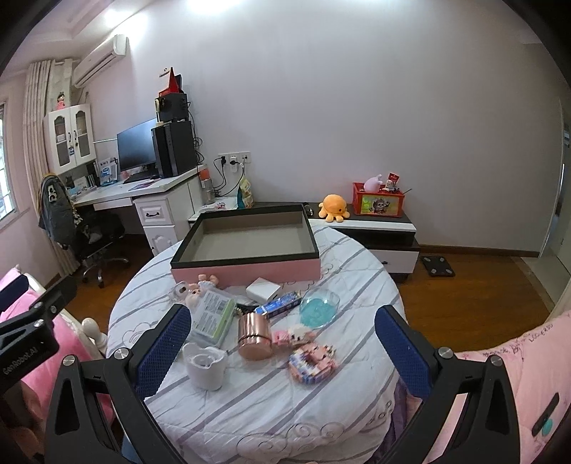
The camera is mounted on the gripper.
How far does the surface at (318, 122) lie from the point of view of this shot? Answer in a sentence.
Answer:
The surface at (318, 122) has a depth from the camera of 51.1in.
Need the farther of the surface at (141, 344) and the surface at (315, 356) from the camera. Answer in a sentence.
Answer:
Between the surface at (141, 344) and the surface at (315, 356), the one lying at greater depth is the surface at (315, 356).
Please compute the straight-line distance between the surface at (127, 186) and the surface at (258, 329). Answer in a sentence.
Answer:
The actual distance between the surface at (127, 186) and the surface at (258, 329) is close to 65.1in.
